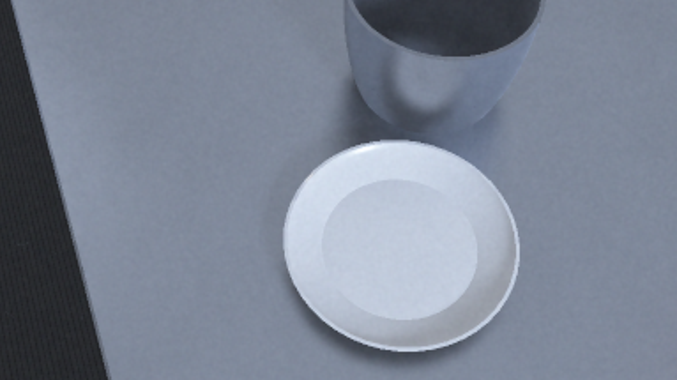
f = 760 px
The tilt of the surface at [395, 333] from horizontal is 27°.
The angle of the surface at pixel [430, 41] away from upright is 90°.
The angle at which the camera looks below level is 59°.
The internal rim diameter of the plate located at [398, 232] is 5.2 in.
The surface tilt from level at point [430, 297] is 0°.
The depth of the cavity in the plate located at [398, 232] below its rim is 0.4 in.
